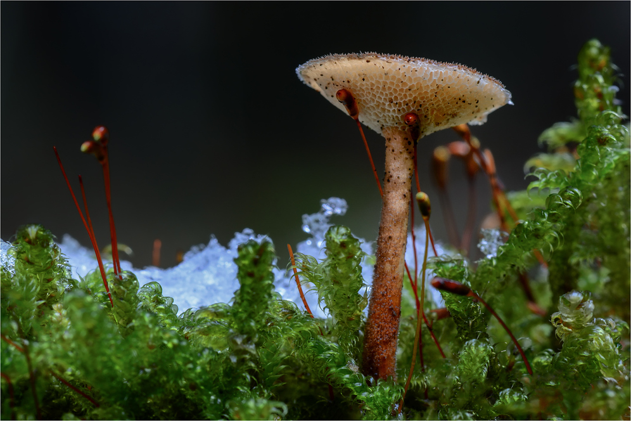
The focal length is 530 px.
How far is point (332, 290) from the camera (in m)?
0.05
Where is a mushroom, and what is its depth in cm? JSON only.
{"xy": [402, 123], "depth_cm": 5.7}
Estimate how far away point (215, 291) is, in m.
0.07
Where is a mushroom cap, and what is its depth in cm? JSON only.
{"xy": [406, 89], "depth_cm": 5.3}
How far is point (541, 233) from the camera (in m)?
0.06
